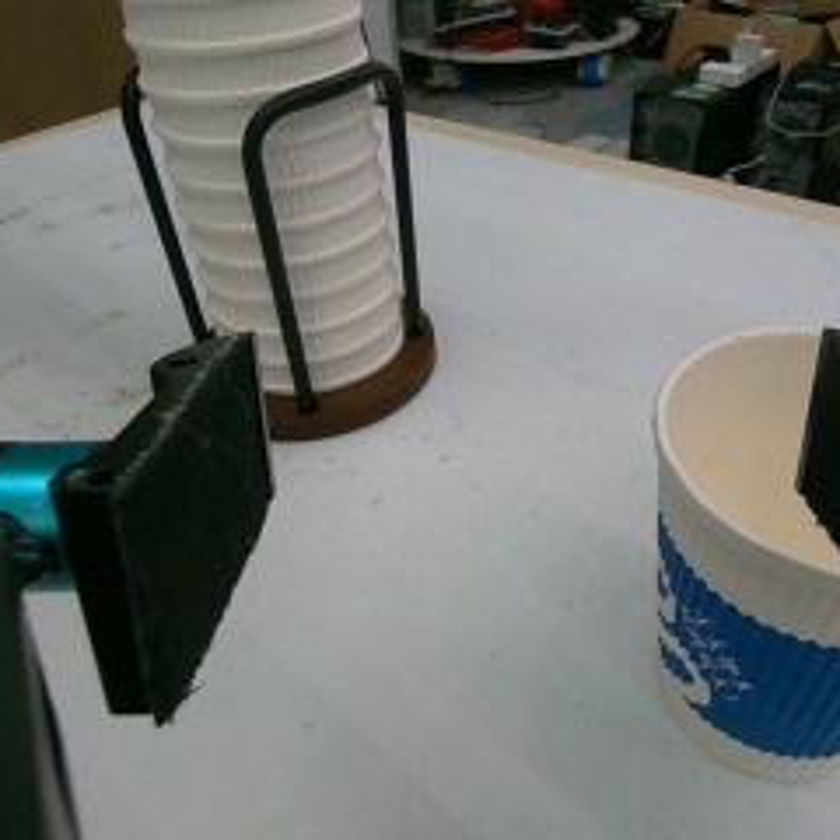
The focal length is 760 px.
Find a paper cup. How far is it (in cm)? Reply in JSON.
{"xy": [792, 670], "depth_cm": 15.1}
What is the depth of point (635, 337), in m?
0.34
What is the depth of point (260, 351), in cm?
29.2
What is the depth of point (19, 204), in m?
0.50
